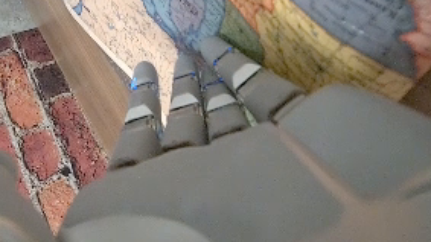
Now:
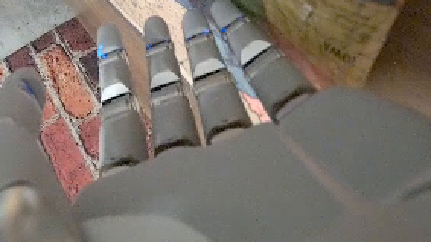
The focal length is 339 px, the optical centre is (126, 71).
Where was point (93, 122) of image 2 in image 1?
[39, 135]
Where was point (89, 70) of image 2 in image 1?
[42, 82]
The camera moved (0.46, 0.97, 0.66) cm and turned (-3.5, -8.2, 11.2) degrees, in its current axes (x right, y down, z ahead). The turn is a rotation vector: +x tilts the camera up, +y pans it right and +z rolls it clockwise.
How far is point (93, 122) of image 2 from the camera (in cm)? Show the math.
Same point in image 1: (39, 135)
Lens distortion: small, but non-square pixels can throw off triangulation
Depth ≈ 63.0 cm
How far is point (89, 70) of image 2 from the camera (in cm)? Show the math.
Same point in image 1: (42, 82)
Lens distortion: small
Without the rotation = (42, 82) rotated by (3.5, 8.2, -11.2) degrees = (93, 72)
Parallax in x = 93 − 89 = 4 px, too small to triangulate
Depth ≈ 70.2 cm
